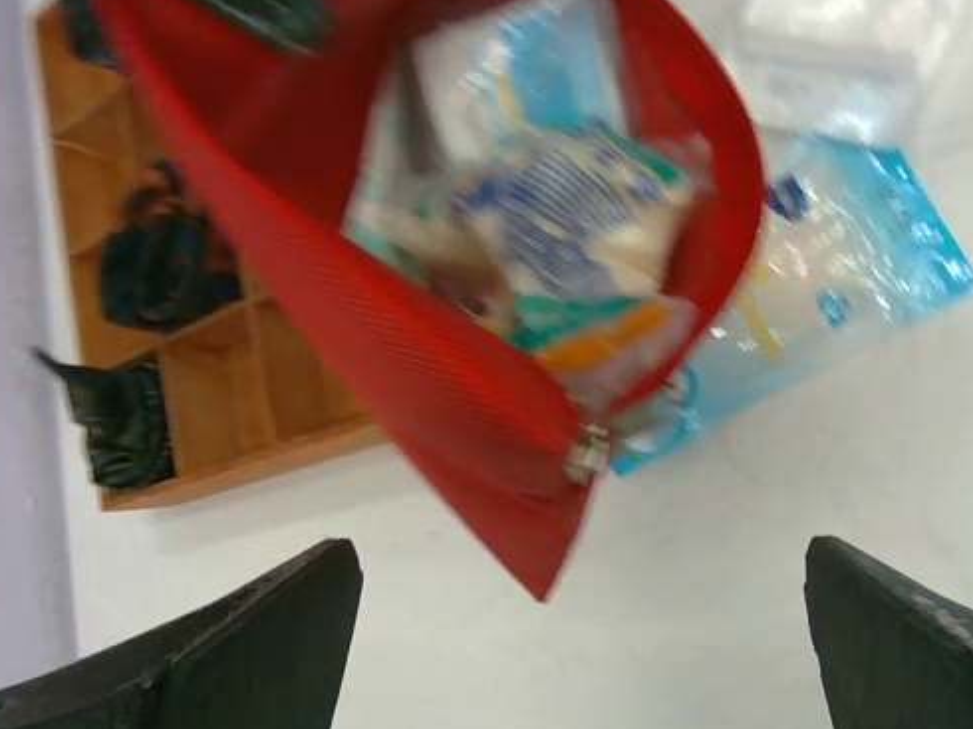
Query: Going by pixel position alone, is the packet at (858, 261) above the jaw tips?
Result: Yes
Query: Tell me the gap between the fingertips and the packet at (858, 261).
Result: About 21.7 cm
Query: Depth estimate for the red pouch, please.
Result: About 15.2 cm
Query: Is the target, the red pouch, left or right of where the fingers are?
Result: Left
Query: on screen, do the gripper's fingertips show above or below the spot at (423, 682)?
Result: Above
